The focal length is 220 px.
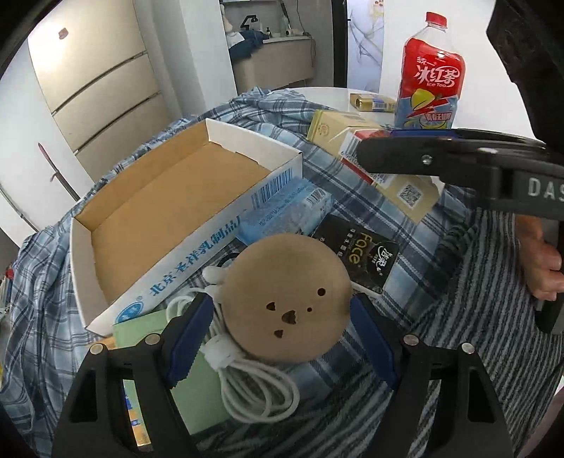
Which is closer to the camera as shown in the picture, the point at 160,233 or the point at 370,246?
the point at 370,246

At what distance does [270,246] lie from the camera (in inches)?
5.02

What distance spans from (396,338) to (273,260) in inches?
3.13

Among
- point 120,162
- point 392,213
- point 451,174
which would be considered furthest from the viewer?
point 120,162

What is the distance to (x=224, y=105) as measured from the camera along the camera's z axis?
31.5 cm

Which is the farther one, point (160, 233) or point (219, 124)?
point (219, 124)

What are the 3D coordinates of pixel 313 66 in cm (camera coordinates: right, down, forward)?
(26.8, -146.0, 141.2)

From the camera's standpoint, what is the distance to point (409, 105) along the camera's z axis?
0.22 metres

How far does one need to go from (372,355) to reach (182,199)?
0.23 m

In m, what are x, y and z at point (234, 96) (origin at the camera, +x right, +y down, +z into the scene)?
(-0.312, -0.921, 1.170)

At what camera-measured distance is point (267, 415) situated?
93 millimetres

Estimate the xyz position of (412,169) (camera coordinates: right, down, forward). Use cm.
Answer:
(5.8, -3.1, 8.1)

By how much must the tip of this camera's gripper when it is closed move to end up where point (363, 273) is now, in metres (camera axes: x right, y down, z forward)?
(0.054, -0.011, 0.006)

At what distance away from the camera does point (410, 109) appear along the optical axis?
220 millimetres

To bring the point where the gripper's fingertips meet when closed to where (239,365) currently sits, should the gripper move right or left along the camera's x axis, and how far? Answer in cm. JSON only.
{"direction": "left", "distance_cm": 2.6}

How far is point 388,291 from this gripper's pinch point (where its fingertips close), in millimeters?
83

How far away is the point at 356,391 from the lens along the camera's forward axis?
0.313ft

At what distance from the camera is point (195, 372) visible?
11.3 centimetres

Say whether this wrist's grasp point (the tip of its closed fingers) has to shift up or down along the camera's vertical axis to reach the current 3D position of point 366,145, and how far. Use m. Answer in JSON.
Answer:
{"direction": "up", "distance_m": 0.080}

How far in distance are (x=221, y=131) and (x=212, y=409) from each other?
298 mm

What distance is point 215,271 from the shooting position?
13.7 centimetres

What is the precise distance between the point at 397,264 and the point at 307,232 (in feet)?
0.26

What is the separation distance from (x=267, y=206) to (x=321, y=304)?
0.302 ft

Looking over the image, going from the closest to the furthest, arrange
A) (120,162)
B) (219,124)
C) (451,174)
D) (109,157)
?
(451,174)
(219,124)
(120,162)
(109,157)

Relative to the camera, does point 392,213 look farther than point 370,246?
Yes

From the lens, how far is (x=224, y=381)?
0.11m
